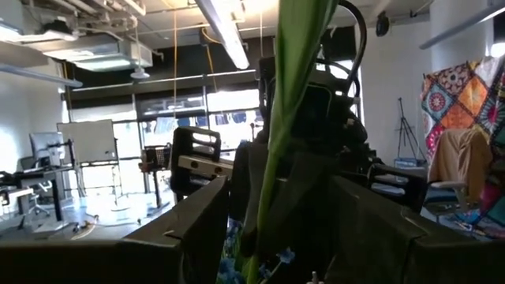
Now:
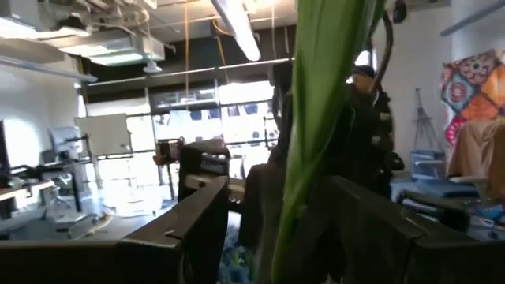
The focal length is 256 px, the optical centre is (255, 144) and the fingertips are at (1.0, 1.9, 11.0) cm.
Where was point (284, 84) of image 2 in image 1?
[269, 76]
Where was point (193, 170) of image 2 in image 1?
[184, 153]
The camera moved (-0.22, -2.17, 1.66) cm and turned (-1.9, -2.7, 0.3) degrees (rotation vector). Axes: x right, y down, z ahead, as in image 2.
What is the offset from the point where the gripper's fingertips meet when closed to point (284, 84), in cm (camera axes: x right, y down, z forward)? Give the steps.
Match in image 1: (269, 76)
Lens distortion: small
With the camera's turn undone = (269, 76) rotated by (1.9, 2.7, -0.3) degrees = (281, 66)
Parallax in y = 66 − 84 = -18 px
Pixels from centre = 66 − 144 = -78 px
Depth = (focal length × move down − pixels from centre × move ahead) / parallax = (256 × (-2.17) − (-78) × 1.66) / (-18) = (-555.52 − (-129.48)) / (-18) = -426.04 / (-18) = 23.7 cm
Right of the camera = (x − centre x) × depth / focal length = (284 − 255) × 23.7 / 256 = 2.7 cm
Down from the camera = (y − centre y) × depth / focal length = (84 − 144) × 23.7 / 256 = -5.6 cm
From the fingertips = (right, down, depth) − fingertips = (2.7, -5.6, 23.7) − (1.0, 1.9, 11.0) = (1.7, -7.5, 12.7) cm
Would the fingertips close on that exact spot? no
